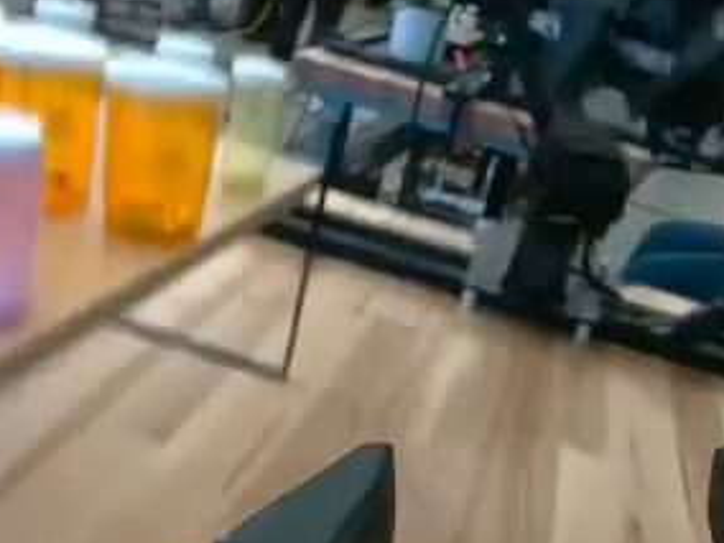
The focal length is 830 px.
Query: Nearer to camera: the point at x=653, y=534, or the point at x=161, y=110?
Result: Should be the point at x=161, y=110.
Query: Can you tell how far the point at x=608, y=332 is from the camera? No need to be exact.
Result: Roughly 29 inches.
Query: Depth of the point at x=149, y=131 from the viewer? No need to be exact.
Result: The camera is 14 inches from the point at x=149, y=131.
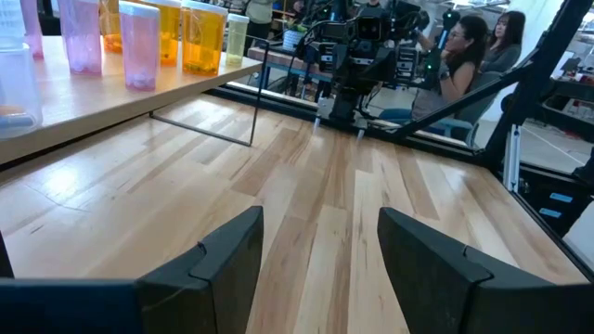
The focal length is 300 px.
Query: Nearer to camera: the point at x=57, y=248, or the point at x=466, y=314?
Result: Should be the point at x=466, y=314.
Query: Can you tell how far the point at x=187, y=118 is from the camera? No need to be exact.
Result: Roughly 24 inches.
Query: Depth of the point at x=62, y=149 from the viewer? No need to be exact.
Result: The camera is 16 inches from the point at x=62, y=149.
